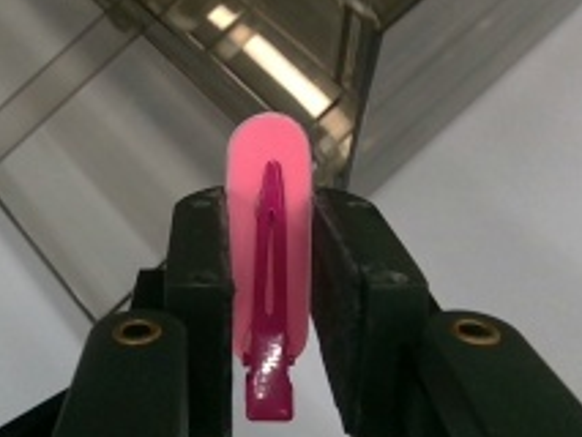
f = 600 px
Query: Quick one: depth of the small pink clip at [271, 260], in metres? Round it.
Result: Estimated at 0.09 metres.
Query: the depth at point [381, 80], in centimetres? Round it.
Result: That's 12 centimetres.
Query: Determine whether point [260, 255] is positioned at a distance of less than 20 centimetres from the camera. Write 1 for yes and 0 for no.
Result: 1
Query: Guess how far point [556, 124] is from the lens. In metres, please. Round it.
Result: I'd say 0.21 metres.
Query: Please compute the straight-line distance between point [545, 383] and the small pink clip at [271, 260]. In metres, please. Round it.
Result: Around 0.04 metres, point to point.
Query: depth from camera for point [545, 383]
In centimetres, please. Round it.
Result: Approximately 7 centimetres.
